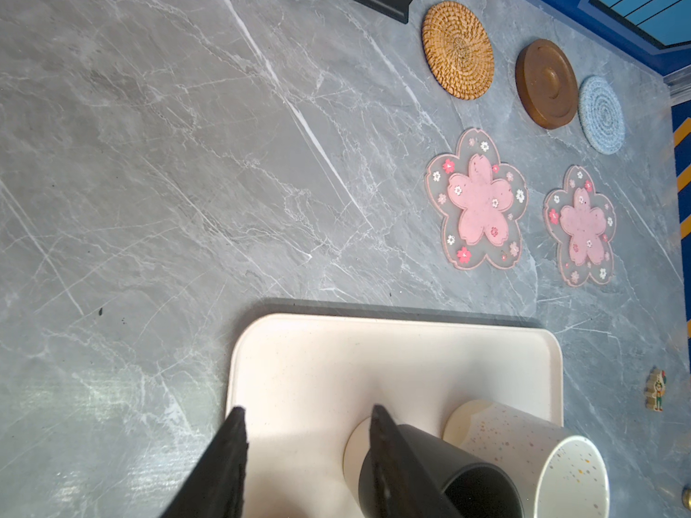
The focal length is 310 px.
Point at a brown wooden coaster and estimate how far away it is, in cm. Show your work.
Position in the image: (543, 71)
Edge pixels: (530, 44), (562, 125)
Apparent size = √((562 - 530)² + (125 - 44)²) = 87 px
Actual size ≈ 10.6 cm
Depth = focal length · actual size / apparent size = 310 · 10.6 / 87 = 37.8 cm
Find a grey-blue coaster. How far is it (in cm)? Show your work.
Position in the image: (602, 120)
Edge pixels: (591, 76), (610, 153)
Apparent size = √((610 - 591)² + (153 - 76)²) = 79 px
Actual size ≈ 10.9 cm
Depth = focal length · actual size / apparent size = 310 · 10.9 / 79 = 42.8 cm
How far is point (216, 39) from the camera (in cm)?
25.8
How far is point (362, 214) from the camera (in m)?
0.296
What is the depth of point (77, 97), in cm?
21.9
